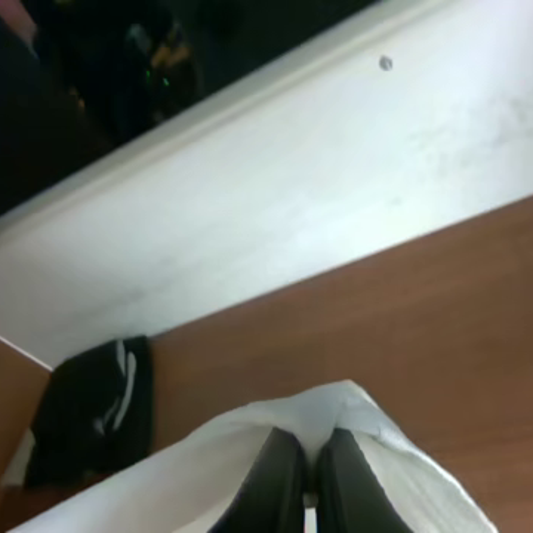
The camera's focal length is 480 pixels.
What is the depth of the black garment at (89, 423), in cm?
97.9
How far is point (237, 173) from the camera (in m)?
0.80
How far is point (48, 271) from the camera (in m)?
0.97
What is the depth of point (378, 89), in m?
0.70
